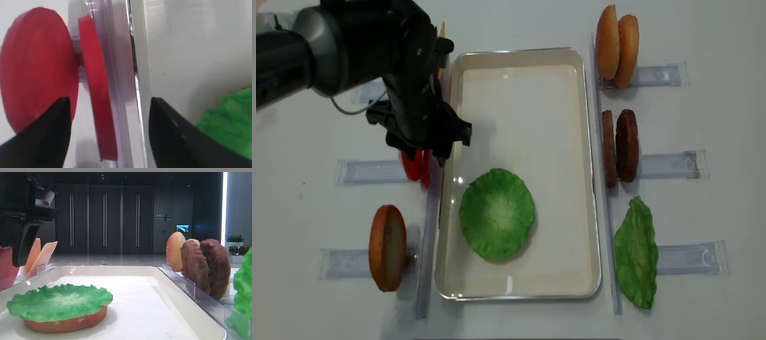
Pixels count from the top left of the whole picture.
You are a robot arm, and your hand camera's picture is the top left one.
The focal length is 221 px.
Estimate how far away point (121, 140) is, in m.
0.191
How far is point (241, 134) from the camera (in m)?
0.154
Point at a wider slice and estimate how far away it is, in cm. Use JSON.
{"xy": [37, 78], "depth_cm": 11.3}
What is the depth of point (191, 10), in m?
0.154
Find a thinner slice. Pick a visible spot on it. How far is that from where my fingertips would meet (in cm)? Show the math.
Where the fingertips would meet: at (109, 106), depth ~ 12.1 cm
Thinner slice: at (96, 92), depth ~ 9.7 cm
Ahead = object depth - fingertip depth = 9.7 - 12.1 = -2.4 cm
Right of the fingertips ~ -0.6 cm
Down from the fingertips ~ -1.2 cm
Straight-line distance = sqrt(ahead**2 + right**2 + down**2) = sqrt((-2.4)**2 + (-0.6)**2 + (-1.2)**2) = 2.7 cm
